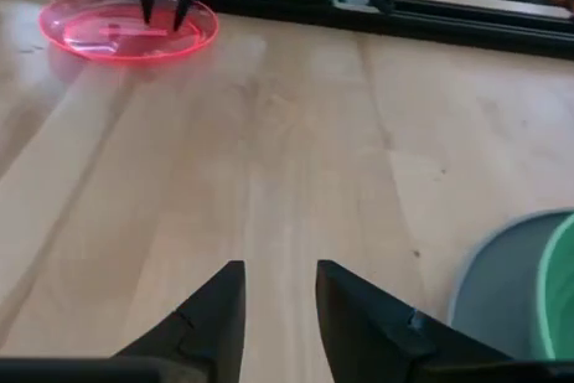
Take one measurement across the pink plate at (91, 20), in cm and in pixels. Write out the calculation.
Physical span ≈ 15.8 cm
Edge pixels: (40, 24), (217, 24)
Span in pixels = 217 - 40 = 177 px
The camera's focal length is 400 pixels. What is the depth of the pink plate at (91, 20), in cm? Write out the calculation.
Distance from the camera = focal length · physical span / span in pixels = 400 · 15.8 / 177 = 35.7 cm
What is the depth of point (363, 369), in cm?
7.4
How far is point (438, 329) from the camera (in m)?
0.067
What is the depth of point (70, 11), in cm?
37.2
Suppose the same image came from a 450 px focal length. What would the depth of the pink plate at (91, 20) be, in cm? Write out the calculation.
Distance from the camera = focal length · physical span / span in pixels = 450 · 15.8 / 177 = 40.2 cm
